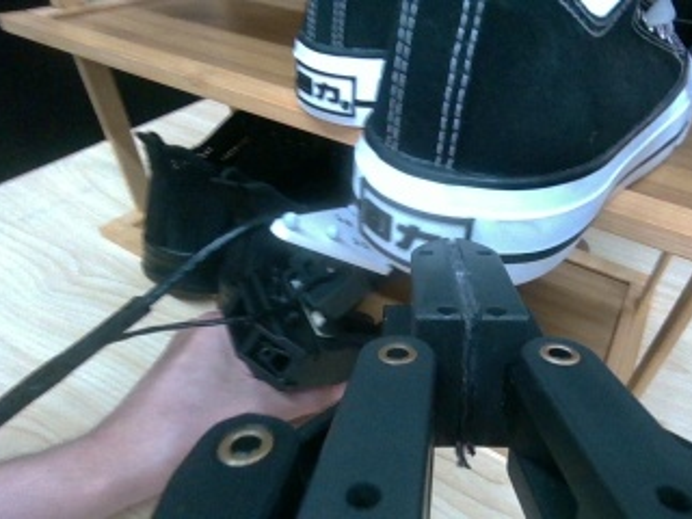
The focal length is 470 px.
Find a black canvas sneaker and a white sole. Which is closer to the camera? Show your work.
Black canvas sneaker: at (537, 104), depth ≈ 15.0 cm
White sole: at (336, 78), depth ≈ 20.8 cm
Compare the depths: 15.0 < 20.8
Closer to the camera: black canvas sneaker
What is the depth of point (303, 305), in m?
0.244
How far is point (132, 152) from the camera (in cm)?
42.1
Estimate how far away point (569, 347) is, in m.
0.074
